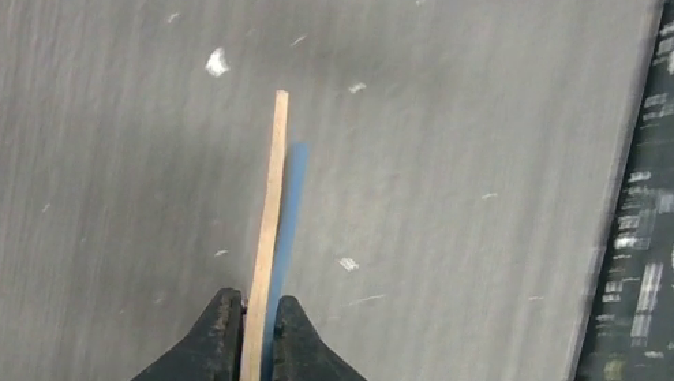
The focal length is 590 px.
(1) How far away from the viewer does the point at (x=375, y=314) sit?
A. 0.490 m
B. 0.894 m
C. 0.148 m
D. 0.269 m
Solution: D
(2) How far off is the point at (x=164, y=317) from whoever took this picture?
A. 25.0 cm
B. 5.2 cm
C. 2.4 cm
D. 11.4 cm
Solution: A
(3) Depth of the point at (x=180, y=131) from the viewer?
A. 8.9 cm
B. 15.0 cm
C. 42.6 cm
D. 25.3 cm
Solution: D
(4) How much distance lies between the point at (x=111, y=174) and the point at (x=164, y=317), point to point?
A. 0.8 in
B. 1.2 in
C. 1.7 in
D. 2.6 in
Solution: D
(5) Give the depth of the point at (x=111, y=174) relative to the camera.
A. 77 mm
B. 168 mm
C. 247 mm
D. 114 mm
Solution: C
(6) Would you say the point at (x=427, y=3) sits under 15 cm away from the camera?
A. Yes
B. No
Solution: B
